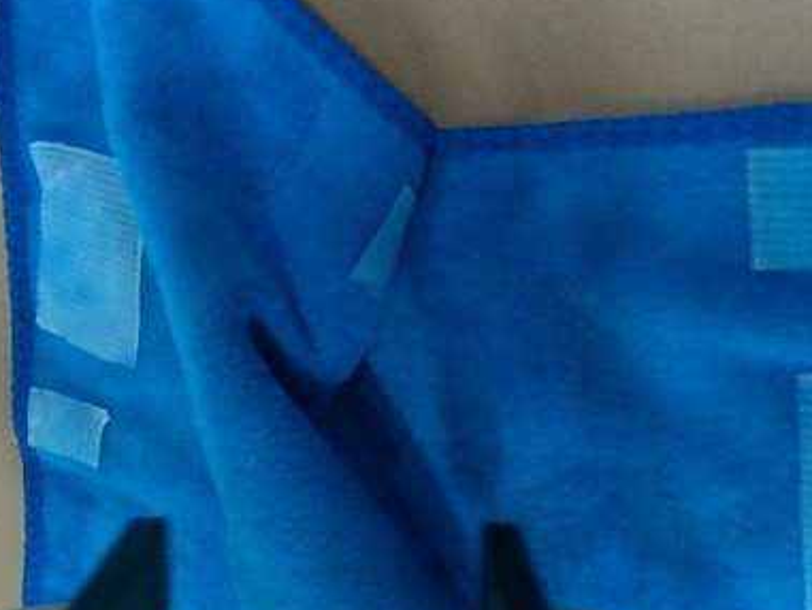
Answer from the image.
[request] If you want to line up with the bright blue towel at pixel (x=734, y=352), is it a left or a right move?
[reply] Right.
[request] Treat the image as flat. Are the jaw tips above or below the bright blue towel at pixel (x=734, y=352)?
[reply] Below.
